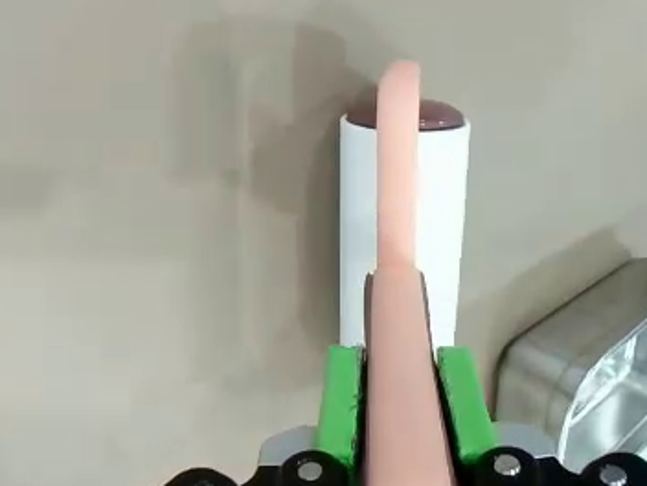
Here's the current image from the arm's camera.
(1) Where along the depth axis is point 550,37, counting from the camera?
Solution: I'd say 0.30m.
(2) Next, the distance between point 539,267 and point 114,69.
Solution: Just about 0.25m.
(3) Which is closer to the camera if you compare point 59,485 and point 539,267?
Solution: It looks like point 59,485 is nearer.
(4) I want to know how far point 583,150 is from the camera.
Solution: The camera is 0.34m from point 583,150.
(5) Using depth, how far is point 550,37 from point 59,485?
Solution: About 0.28m apart.
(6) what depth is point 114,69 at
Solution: Somewhere near 0.18m.
